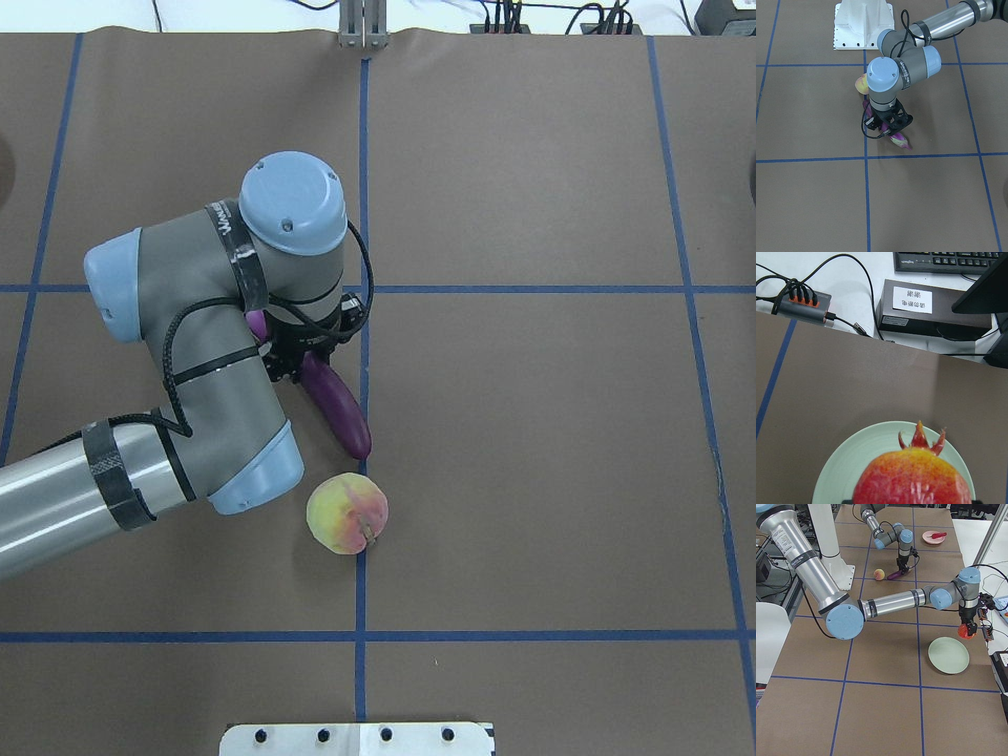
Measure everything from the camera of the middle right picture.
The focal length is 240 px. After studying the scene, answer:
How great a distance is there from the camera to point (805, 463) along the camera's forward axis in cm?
35.7

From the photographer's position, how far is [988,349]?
21.89 inches

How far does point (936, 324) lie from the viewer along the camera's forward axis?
1.608 feet

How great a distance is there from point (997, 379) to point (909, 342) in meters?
0.198

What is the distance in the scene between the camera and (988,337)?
1.849ft

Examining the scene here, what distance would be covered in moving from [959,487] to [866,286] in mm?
496

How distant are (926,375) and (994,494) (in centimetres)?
22.0

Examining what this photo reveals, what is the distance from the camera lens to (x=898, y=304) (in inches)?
18.79

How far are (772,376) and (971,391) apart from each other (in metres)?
0.326

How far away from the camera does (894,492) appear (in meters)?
0.138

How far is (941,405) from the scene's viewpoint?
0.404m

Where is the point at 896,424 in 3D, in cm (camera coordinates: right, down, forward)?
(2.2, 6.9, 36.1)

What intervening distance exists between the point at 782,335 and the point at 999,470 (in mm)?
417

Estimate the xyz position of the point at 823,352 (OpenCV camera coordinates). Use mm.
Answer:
(-95, -42, 398)

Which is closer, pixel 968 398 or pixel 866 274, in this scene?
pixel 968 398

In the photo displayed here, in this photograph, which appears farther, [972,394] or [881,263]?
[881,263]

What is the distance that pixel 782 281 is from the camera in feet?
1.712

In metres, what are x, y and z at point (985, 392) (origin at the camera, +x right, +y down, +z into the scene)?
(0.182, 0.026, 0.420)

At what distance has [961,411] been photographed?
1.332 feet

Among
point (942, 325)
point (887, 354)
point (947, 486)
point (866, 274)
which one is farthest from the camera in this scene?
point (866, 274)

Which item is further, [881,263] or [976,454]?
[881,263]

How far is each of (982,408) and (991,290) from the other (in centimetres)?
19.3

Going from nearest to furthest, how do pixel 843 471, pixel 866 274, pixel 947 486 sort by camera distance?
1. pixel 947 486
2. pixel 843 471
3. pixel 866 274
